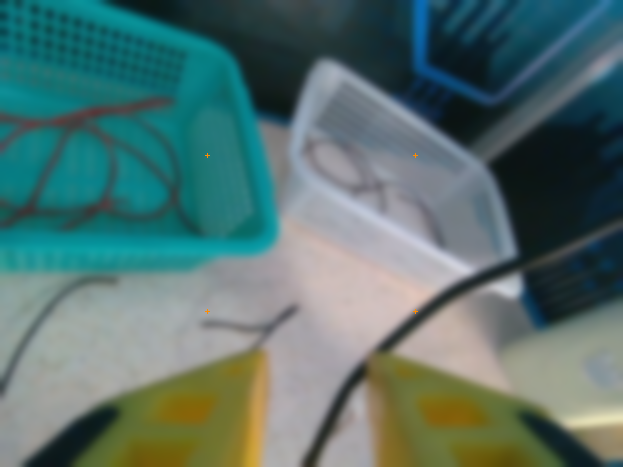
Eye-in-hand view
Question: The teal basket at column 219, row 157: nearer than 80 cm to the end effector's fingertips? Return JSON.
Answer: {"value": true}

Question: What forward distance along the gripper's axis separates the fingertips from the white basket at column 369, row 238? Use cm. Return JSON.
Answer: {"value_cm": 33.2}

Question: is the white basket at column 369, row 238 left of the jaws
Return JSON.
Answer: {"value": false}

